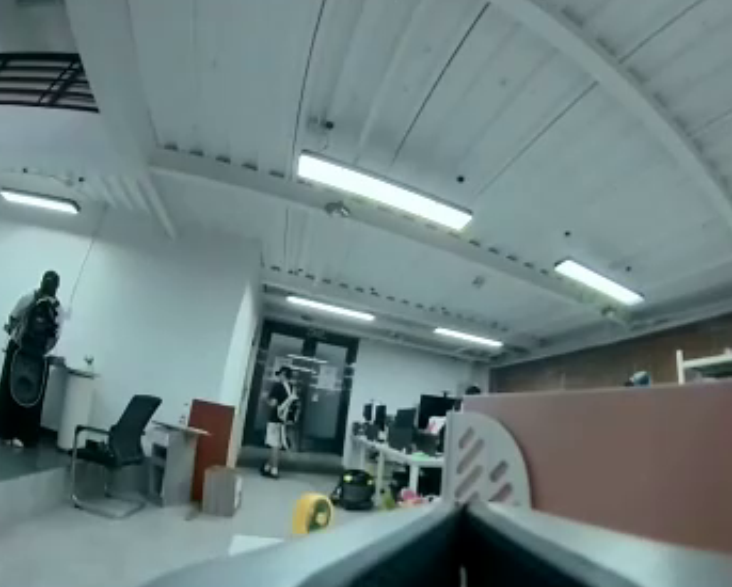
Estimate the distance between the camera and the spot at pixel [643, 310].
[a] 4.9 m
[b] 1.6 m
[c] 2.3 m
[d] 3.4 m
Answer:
d
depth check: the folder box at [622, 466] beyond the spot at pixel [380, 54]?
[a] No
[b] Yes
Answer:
a
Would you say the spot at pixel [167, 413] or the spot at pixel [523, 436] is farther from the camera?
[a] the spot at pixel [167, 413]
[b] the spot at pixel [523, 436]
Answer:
a
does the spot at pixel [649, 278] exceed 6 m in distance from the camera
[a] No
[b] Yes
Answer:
a
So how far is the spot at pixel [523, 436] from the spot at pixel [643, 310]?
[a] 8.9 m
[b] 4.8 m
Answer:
b
